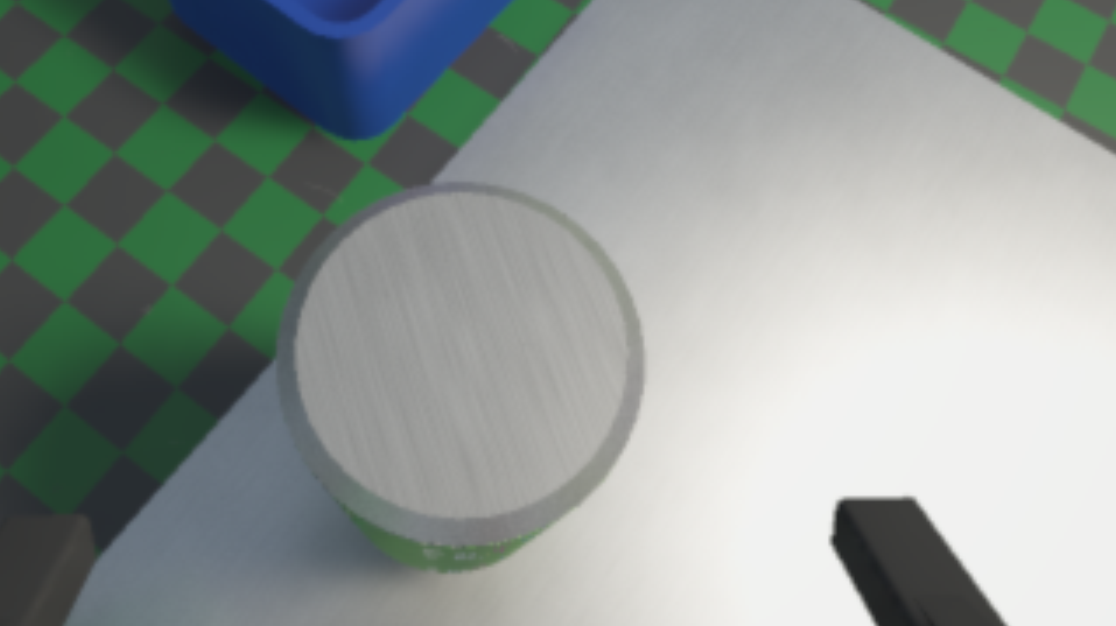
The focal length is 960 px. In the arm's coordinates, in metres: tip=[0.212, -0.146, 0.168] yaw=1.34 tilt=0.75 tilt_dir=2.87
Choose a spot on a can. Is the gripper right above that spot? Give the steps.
Can: pixel (460, 372)
Spot straight below the gripper: (445, 577)
Gap right in the image ≈ 0.001 m
Gap up in the image ≈ 0.029 m
Image right, in the arm's axes = (cos(yaw), sin(yaw)) = (cos(1.34), sin(1.34)) = (0.229, 0.973)
Image up, in the arm's axes = (-sin(yaw), cos(yaw)) = (-0.973, 0.229)
Move = gap right × image right + gap up × image up = 0.001 × (0.229, 0.973) + 0.029 × (-0.973, 0.229) = (-0.028, 0.008) m
Goal = tip + move = (0.212, -0.146) + (-0.028, 0.008) = (0.184, -0.138) m
Length of the move = √((-0.028)² + 0.008²) = 0.029 m
Lined up (within 0.02 m)? 0.029 ≥ 0.02, so no
